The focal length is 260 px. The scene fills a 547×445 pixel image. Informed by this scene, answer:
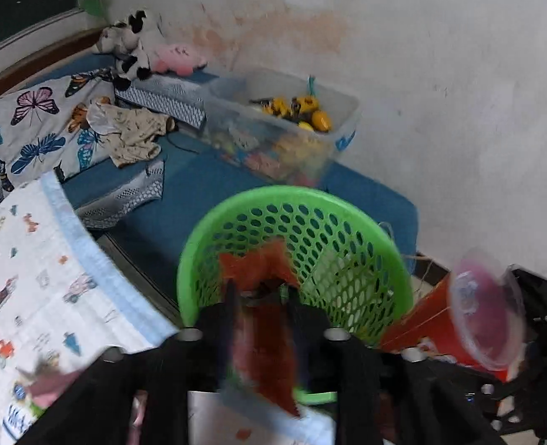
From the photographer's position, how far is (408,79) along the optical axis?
23.65 inches

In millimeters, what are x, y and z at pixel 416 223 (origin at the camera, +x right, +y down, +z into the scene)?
(481, 3, 776)

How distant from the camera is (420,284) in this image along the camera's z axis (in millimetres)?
1036

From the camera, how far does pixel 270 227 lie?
0.381 m

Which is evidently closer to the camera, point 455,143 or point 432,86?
point 432,86

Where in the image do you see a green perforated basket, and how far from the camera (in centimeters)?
(293,205), 36.3 centimeters

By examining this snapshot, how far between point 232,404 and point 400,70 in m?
0.839

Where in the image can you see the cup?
(485, 314)

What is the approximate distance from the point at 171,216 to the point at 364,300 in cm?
54.1

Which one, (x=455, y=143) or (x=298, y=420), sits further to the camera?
(x=455, y=143)

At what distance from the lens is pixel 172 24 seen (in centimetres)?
82.3

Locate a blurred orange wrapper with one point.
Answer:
[268,339]

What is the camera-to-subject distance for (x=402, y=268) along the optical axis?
29.7 centimetres

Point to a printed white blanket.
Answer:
(29, 272)

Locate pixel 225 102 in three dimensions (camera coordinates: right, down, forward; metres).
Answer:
(-0.123, -0.318, 0.623)

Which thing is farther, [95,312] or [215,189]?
[215,189]

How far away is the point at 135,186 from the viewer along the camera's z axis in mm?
716

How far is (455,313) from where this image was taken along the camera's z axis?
116 mm

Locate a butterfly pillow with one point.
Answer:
[37, 125]

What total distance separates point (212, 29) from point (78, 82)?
1.940 feet

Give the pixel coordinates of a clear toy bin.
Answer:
(339, 113)

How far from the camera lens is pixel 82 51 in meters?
0.815

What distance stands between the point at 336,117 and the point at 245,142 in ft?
0.981
